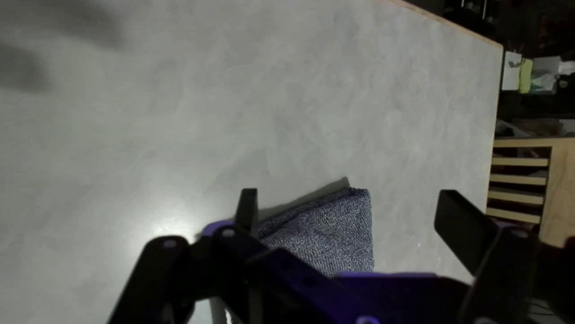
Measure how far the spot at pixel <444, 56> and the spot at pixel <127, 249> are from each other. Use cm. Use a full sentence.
A straight line from the spot at pixel <444, 56> to the spot at pixel <127, 249> would be 57.2 cm long.
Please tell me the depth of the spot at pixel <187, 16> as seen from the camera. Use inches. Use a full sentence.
Relative to the camera, the spot at pixel <187, 16> sits at a depth of 10.6 in.
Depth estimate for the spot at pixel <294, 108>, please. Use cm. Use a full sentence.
The spot at pixel <294, 108> is at a depth of 35.9 cm.
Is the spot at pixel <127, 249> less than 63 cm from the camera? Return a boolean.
True
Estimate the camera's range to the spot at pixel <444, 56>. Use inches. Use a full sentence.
The estimated depth of the spot at pixel <444, 56> from the camera is 22.9 in.
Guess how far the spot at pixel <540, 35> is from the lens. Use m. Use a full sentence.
The distance from the camera to the spot at pixel <540, 35> is 2.901 m.
